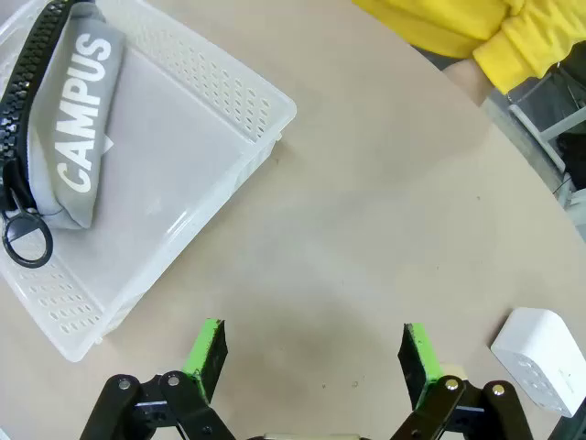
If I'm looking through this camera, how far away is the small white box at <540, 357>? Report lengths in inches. It's 8.1 in away.
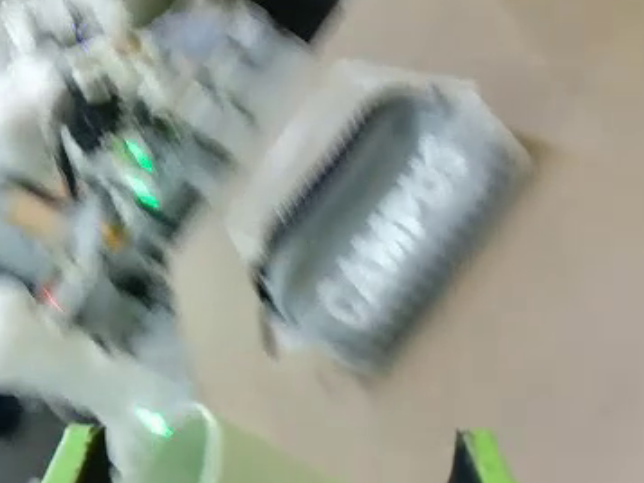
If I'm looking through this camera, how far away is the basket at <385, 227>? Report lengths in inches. It's 17.8 in away.
